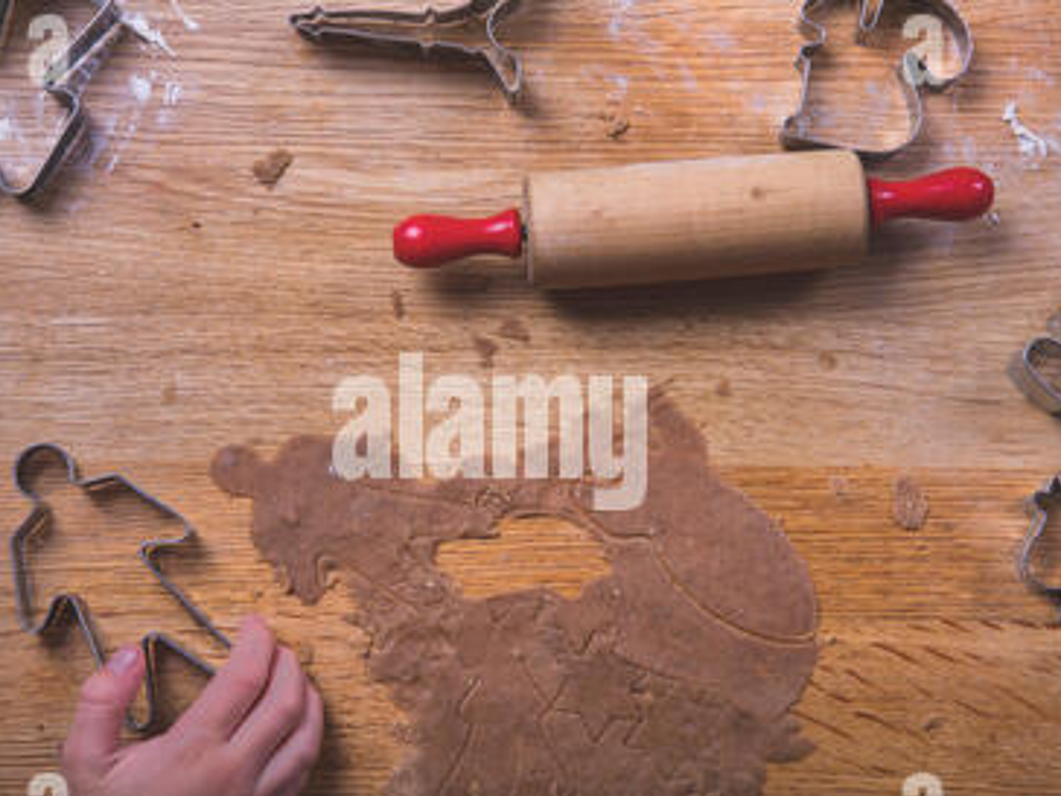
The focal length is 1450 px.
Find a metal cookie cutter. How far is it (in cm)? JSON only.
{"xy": [74, 602], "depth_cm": 54.8}
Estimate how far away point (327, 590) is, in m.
0.55
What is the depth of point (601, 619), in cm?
54.4
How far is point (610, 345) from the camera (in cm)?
55.8
